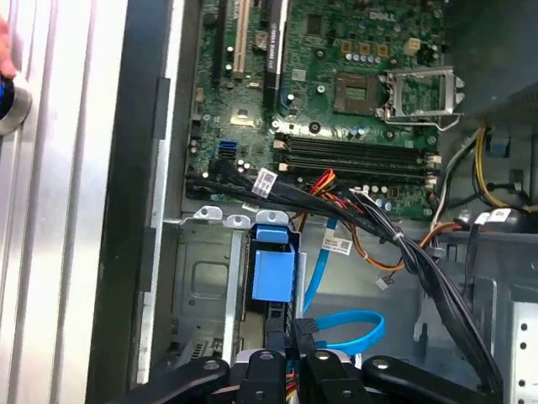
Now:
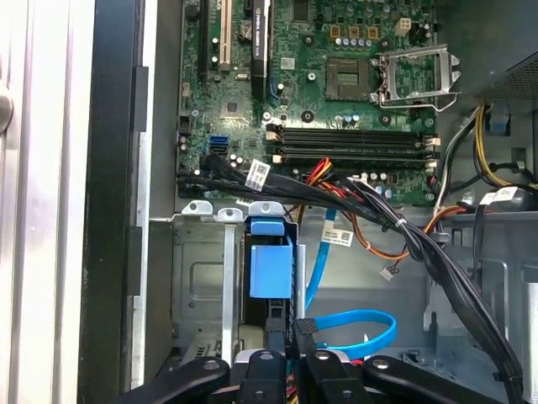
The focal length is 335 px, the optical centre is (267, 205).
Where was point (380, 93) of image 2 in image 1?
[386, 108]
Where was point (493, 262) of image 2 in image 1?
[484, 279]
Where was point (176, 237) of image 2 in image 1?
[181, 236]
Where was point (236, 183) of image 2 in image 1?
[243, 188]
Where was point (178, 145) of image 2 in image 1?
[189, 147]
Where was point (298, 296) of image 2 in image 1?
[297, 301]
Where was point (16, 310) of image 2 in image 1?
[22, 297]
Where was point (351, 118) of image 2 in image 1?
[357, 131]
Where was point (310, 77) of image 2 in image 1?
[319, 90]
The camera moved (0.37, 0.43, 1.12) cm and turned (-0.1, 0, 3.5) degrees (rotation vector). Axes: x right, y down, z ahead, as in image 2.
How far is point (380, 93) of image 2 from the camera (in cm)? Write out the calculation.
Same point in image 1: (386, 108)
Lens distortion: small
With the camera's turn undone = (386, 108) rotated by (0.1, 0, -3.5) degrees = (380, 100)
Parallax in y = 100 - 93 = 7 px, too small to triangulate
Depth by eye ≈ 31.6 cm
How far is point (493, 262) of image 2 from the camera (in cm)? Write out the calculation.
Same point in image 1: (484, 279)
Lens distortion: small
With the camera's turn undone = (484, 279) rotated by (0.1, 0, -3.5) degrees = (488, 265)
Parallax in x = 488 - 493 = -5 px, too small to triangulate
Depth by eye ≈ 24.1 cm
